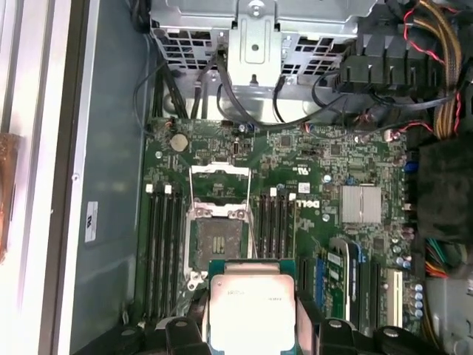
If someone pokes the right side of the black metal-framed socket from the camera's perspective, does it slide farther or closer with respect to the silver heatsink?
farther
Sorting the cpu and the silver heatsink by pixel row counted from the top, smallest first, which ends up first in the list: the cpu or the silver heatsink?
the silver heatsink
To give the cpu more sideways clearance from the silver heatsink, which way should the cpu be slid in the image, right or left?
left
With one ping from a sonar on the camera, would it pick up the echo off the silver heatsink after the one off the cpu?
yes
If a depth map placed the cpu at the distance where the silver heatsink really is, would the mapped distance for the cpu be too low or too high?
too high
